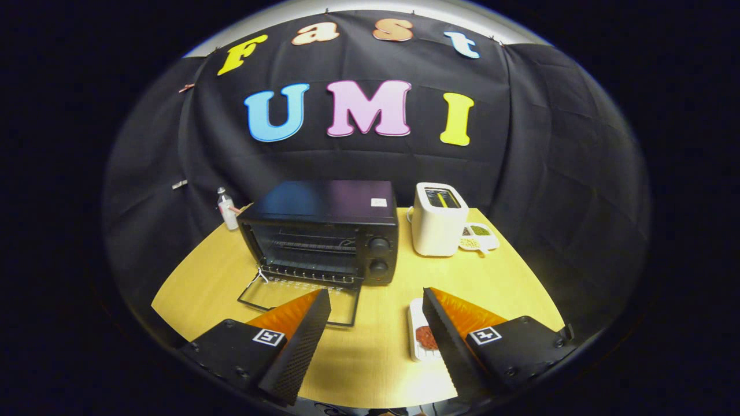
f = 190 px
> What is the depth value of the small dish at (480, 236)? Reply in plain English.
I'd say 53.2 cm.
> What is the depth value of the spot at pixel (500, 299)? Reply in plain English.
I'd say 32.6 cm.
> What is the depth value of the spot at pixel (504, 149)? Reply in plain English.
I'd say 79.3 cm.
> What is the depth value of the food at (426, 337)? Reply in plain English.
I'd say 23.5 cm.
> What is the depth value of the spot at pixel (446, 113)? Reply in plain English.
I'd say 69.3 cm.
